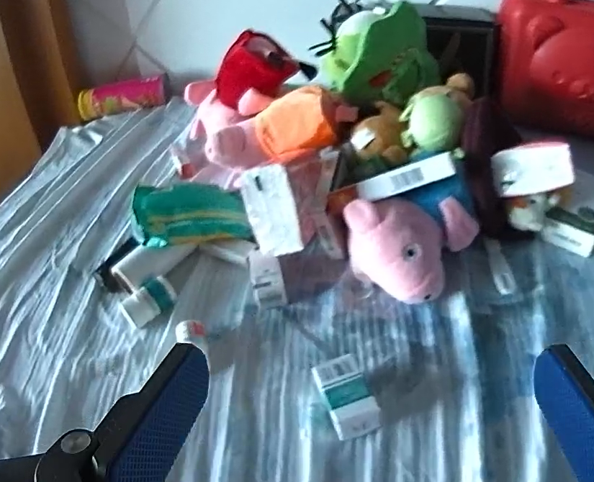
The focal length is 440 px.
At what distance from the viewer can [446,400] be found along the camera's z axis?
352 mm

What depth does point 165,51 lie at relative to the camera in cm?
88.3

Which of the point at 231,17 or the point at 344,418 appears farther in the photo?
the point at 231,17

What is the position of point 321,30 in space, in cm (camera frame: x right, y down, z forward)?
(3.6, -40.8, 79.6)

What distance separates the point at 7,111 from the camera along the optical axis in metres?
0.867

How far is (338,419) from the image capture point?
1.055ft

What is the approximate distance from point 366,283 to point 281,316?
0.095 metres

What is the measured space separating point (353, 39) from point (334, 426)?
46.1 centimetres

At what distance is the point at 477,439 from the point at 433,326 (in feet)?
0.411

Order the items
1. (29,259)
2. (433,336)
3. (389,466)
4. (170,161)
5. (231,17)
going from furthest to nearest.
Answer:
(231,17) → (170,161) → (29,259) → (433,336) → (389,466)

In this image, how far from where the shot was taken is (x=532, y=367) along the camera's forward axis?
1.175 feet

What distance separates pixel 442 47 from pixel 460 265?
394 mm

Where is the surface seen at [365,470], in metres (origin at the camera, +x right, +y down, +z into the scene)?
(0.048, 0.183, 0.317)

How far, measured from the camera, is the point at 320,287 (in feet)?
1.544

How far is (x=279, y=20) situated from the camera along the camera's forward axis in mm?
798

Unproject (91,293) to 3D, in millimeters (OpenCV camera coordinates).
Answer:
(-252, 65, 498)

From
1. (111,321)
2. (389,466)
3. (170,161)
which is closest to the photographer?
(389,466)

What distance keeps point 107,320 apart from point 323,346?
0.811 feet

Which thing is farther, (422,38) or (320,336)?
(422,38)

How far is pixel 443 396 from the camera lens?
0.356 meters

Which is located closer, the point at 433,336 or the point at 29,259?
the point at 433,336

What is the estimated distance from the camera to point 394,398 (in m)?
0.363

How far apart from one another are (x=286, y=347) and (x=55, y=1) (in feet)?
2.872
